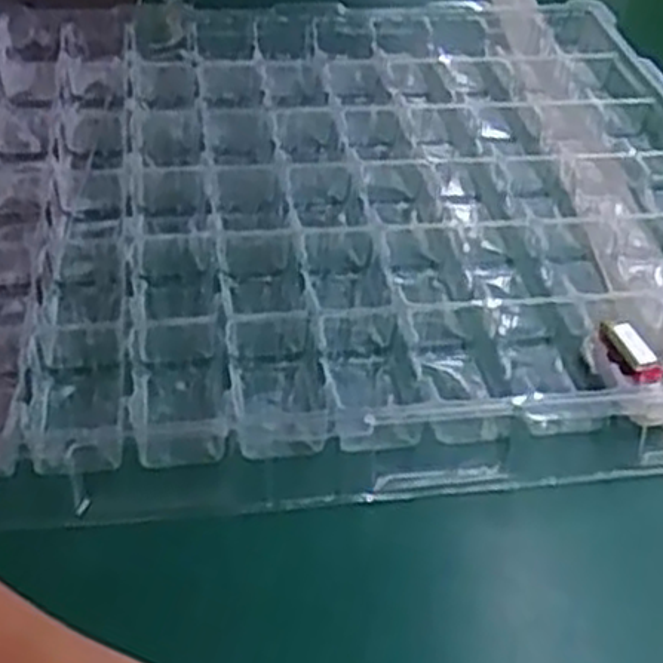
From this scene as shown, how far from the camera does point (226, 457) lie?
46.5cm

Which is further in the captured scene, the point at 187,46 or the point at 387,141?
the point at 187,46

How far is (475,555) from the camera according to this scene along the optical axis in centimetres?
43.7

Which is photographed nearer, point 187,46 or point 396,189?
point 396,189

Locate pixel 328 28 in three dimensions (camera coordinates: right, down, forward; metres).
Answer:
(-0.002, -0.230, 0.808)

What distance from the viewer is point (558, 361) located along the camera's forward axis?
0.532 m

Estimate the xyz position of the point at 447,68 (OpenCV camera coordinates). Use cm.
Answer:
(8.5, -19.3, 77.6)

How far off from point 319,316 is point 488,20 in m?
0.397

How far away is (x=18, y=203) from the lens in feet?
2.038

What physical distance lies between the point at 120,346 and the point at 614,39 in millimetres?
463

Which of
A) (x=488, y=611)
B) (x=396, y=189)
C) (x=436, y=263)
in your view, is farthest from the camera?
(x=396, y=189)

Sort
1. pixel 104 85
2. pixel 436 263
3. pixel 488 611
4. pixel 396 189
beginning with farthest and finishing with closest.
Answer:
pixel 104 85, pixel 396 189, pixel 436 263, pixel 488 611

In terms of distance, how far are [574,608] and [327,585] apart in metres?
0.098

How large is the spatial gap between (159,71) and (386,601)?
452mm

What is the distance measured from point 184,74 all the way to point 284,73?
0.071 metres

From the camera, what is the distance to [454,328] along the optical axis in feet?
1.761

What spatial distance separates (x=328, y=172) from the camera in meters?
0.643

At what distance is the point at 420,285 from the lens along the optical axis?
0.585 metres

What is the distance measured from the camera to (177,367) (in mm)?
512

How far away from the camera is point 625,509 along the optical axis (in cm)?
45.6

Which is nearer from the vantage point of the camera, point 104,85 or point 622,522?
point 622,522

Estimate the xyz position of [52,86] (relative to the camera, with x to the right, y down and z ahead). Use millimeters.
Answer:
(-187, -164, 721)

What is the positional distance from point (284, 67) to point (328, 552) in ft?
1.407
